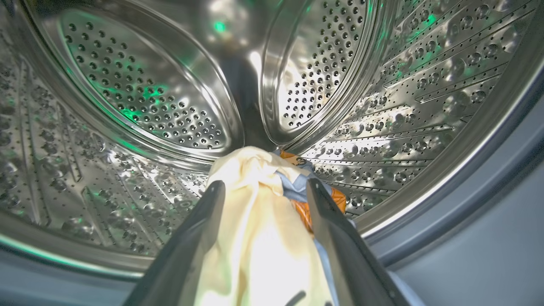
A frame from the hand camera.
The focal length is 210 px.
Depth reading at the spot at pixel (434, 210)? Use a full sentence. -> From where the picture was taken, the spot at pixel (434, 210) is about 14 cm away.
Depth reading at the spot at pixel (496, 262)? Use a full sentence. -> From where the picture was taken, the spot at pixel (496, 262) is about 11 cm away.
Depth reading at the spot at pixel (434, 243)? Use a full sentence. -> From where the picture was taken, the spot at pixel (434, 243) is about 13 cm away.
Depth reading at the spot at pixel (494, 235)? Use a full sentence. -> From where the picture was taken, the spot at pixel (494, 235) is about 11 cm away.
